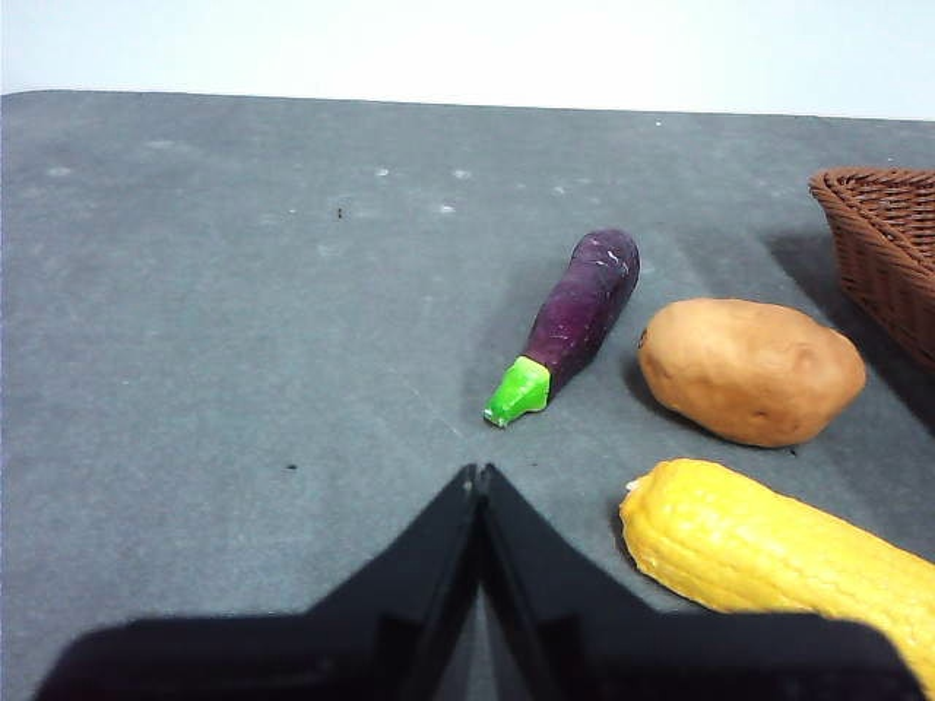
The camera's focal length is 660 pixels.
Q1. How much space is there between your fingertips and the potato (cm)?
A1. Around 17.8 cm

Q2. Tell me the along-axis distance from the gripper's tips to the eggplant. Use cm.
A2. Around 19.1 cm

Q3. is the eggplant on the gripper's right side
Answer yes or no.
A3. Yes

